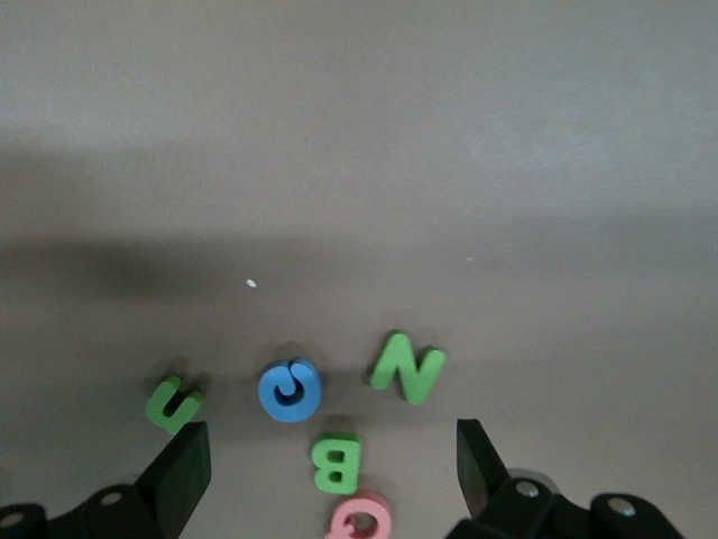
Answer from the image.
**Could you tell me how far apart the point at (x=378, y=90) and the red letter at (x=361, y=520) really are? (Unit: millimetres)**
225 mm

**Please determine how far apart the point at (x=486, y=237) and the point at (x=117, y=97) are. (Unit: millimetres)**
190 mm

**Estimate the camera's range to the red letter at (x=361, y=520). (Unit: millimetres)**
237 mm

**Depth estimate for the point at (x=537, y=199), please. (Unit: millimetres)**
213 mm

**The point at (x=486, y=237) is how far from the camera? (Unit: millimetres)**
216 mm

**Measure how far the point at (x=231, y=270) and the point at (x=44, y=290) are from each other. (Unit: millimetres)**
97 mm

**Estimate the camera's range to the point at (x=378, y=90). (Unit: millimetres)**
205 mm

